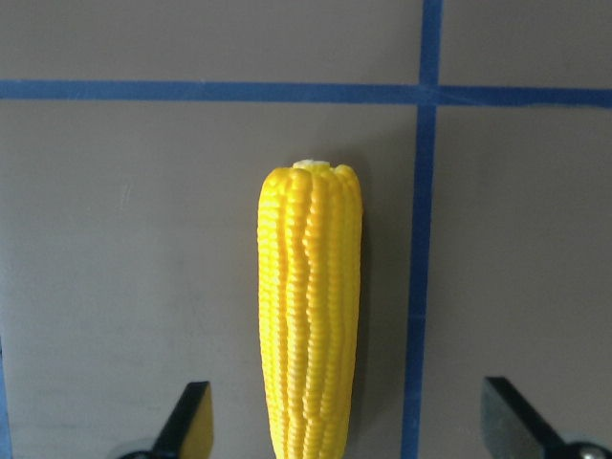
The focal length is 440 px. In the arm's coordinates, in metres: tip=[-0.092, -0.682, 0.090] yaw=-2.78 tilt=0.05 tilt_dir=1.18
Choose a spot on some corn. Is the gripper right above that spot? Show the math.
Corn: at (309, 227)
Spot straight below the gripper: (338, 346)
Error right in the picture ≈ -0.012 m
Error up in the picture ≈ 0.055 m
Picture right, in the arm's axes = (cos(yaw), sin(yaw)) = (cos(-2.78), sin(-2.78)) = (-0.935, -0.354)
Picture up, in the arm's axes = (-sin(yaw), cos(yaw)) = (0.354, -0.935)
Move = error right * picture right + error up * picture up = -0.012 * (-0.935, -0.354) + 0.055 * (0.354, -0.935) = (0.031, -0.047) m
Goal = tip + move = (-0.092, -0.682) + (0.031, -0.047) = (-0.061, -0.729) m
Distance to move = sqrt(0.031^2 + (-0.047)^2) = 0.056 m
Lined up (within 0.02 m)? 0.056 >= 0.02, so no
